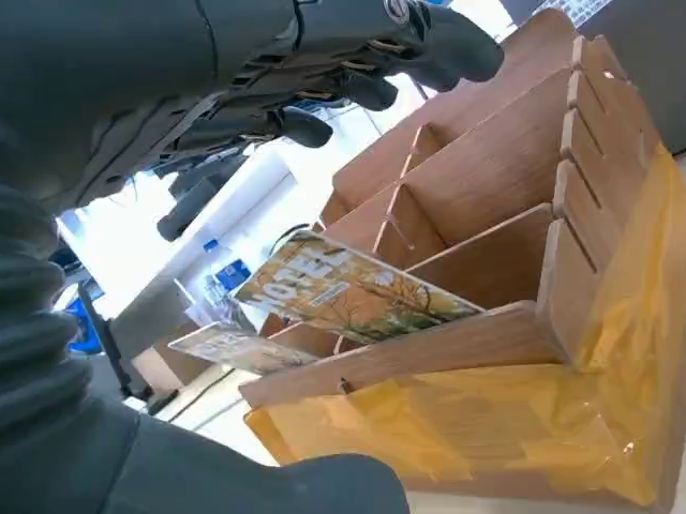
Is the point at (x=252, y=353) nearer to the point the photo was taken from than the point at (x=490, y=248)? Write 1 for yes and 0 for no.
0
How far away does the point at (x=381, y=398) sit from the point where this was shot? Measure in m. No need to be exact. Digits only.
0.17
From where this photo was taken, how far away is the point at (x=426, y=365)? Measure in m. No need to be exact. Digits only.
0.15
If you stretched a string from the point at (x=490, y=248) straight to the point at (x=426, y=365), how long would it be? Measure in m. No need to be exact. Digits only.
0.05
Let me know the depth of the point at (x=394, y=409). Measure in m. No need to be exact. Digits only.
0.17
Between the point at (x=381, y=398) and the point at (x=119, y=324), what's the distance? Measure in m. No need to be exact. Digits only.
1.27
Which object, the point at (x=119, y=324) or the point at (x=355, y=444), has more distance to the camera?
point at (x=119, y=324)
